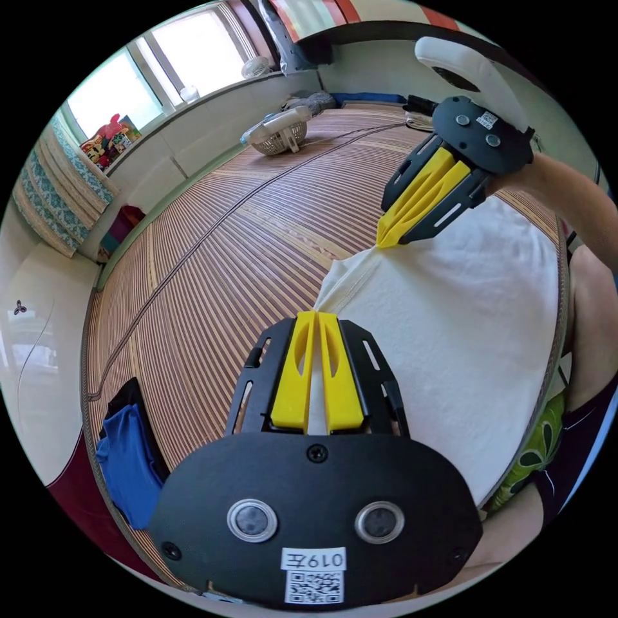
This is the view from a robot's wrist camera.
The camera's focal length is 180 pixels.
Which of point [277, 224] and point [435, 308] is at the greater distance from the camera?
Point [277, 224].
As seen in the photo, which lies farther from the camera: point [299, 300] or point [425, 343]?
Point [299, 300].
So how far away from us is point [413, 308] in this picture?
Approx. 209 mm.
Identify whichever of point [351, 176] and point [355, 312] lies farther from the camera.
Point [351, 176].
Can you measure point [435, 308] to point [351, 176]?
Approx. 383 mm.
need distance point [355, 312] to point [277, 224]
Approx. 254 mm.
